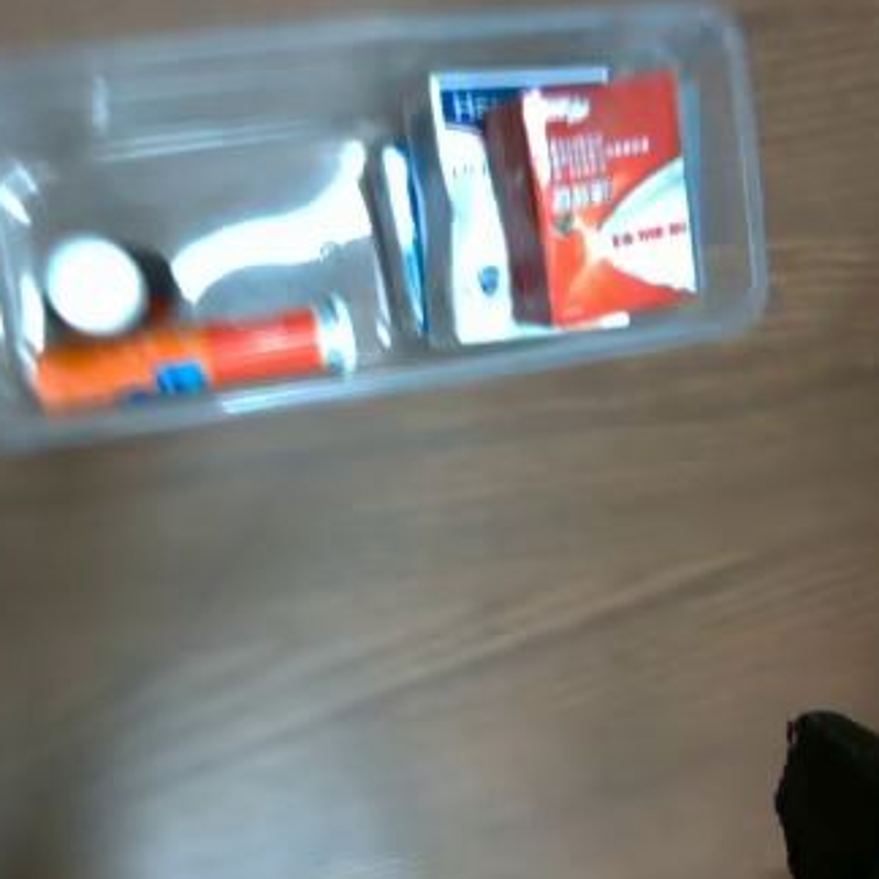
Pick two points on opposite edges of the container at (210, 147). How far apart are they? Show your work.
Physical size: about 17.2 cm
Edges: (309, 25), (355, 396)
Size in the image = sqrt((355 - 309)^2 + (396 - 25)^2) = 374 px
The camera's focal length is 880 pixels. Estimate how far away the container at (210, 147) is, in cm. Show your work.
Distance = focal length * physical size / size in the image = 880 * 17.2 / 374 = 40.5 cm
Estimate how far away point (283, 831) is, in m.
0.433
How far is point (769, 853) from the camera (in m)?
0.491
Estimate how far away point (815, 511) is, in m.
0.478
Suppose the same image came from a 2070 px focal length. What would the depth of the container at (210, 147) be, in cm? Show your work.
Distance = focal length * physical size / size in the image = 2070 * 17.2 / 374 = 95.2 cm
